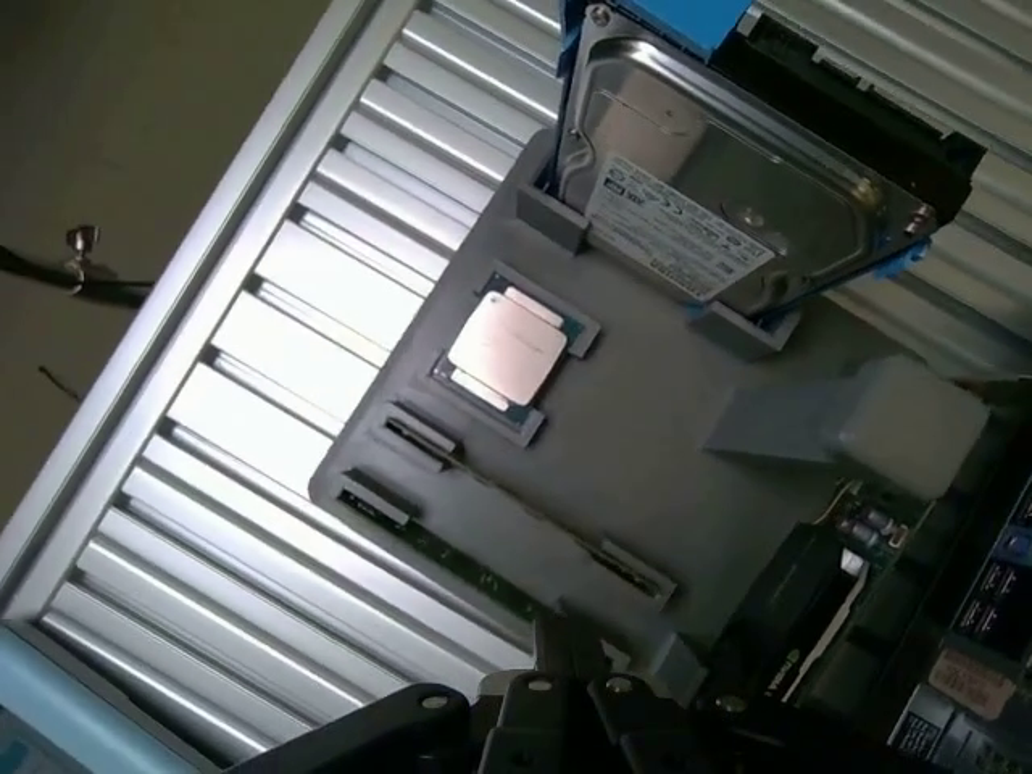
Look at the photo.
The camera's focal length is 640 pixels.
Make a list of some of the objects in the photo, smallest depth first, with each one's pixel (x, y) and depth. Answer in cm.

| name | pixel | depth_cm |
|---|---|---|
| silver hard drive | [676, 171] | 18.6 |
| silver computer processor | [503, 353] | 27.8 |
| gray plastic tray | [615, 452] | 29.0 |

